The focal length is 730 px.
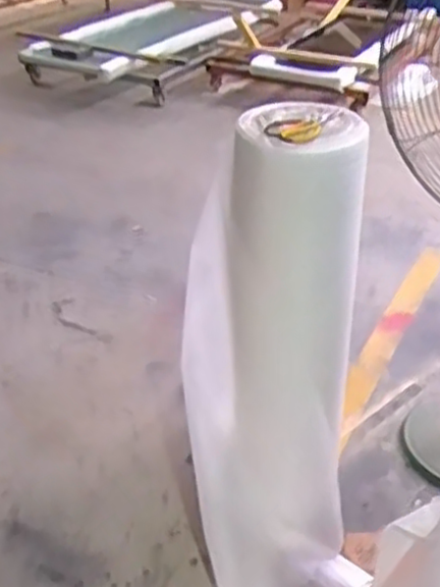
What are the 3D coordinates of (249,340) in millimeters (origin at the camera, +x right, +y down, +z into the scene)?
(74, 120, 1840)

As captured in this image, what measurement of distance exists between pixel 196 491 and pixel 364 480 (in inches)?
19.37

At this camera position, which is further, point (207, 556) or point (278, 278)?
point (207, 556)

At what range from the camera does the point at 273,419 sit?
1894mm

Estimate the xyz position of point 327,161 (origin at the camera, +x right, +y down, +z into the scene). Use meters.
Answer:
(0.218, -0.266, 1.484)

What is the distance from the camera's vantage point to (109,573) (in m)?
1.866

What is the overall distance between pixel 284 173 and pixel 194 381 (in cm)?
70.8

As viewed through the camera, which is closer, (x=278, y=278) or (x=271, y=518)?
(x=278, y=278)

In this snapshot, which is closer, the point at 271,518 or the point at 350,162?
the point at 350,162

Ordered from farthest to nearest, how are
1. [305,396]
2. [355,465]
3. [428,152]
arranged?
[355,465]
[305,396]
[428,152]

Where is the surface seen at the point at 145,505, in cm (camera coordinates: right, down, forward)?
(-21.2, 60.3, 205.5)

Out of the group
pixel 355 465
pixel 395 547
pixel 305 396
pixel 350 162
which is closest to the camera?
pixel 395 547

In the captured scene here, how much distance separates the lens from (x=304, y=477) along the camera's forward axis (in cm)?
188.5

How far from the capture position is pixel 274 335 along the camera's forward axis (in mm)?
1788

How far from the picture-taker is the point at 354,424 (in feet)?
7.755

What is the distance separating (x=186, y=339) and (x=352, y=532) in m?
0.710

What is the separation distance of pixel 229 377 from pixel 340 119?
0.742m

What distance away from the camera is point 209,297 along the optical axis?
1893 millimetres

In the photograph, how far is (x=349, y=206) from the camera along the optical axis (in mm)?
1583

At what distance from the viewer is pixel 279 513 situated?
189.9cm

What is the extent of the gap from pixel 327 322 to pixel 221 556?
688 millimetres

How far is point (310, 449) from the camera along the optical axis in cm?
188.1

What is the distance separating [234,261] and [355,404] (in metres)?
1.275
